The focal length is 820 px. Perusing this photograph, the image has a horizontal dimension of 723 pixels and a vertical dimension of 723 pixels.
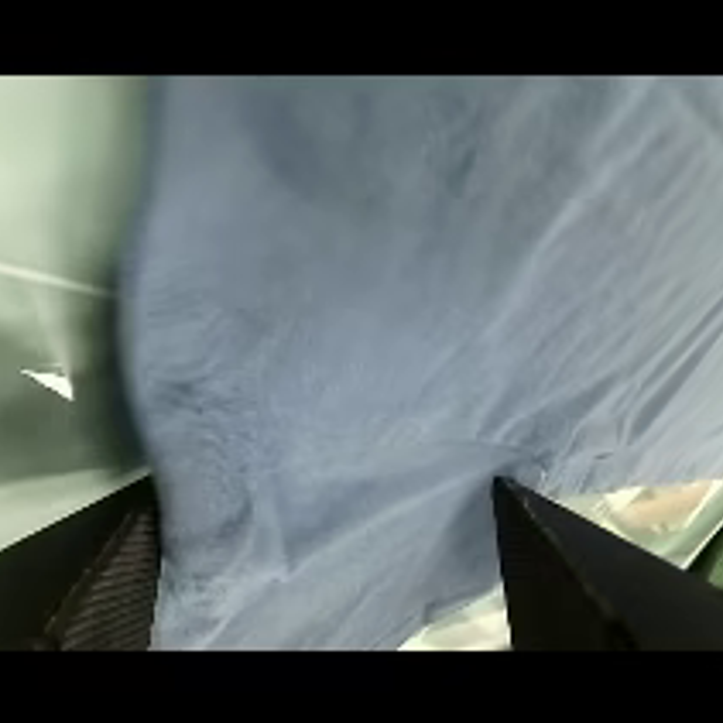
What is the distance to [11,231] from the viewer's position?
0.12m

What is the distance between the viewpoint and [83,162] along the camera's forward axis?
121mm

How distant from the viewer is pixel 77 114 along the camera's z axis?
11.6 cm

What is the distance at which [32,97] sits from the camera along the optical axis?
0.11 metres

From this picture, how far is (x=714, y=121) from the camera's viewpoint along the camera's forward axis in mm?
249

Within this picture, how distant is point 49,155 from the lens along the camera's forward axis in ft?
0.39

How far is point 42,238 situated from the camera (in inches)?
4.88

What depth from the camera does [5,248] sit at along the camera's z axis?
12.1 centimetres
